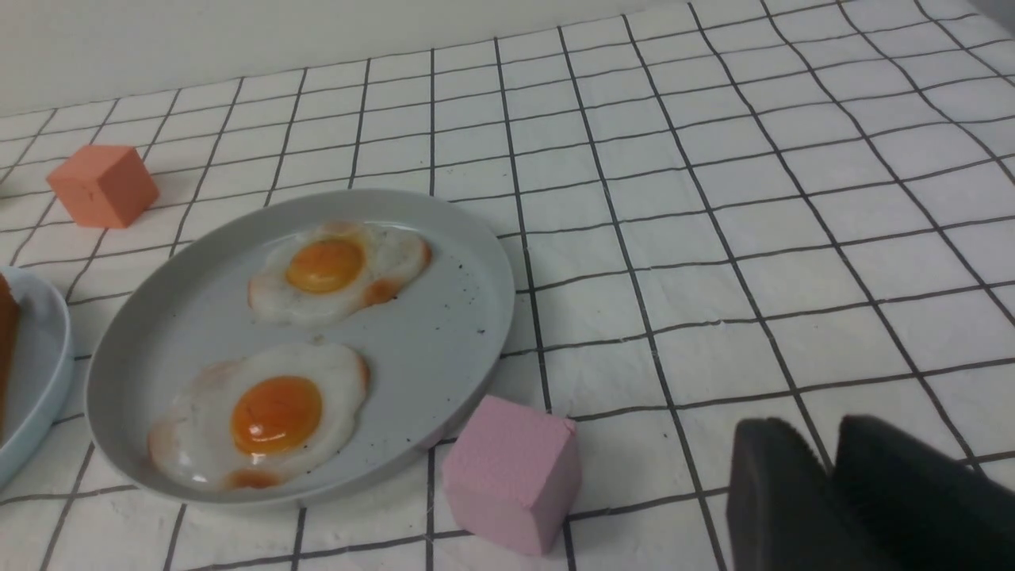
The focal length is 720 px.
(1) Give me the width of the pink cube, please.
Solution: That'd be about 4.8cm.
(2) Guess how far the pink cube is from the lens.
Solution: The depth is 22.8cm.
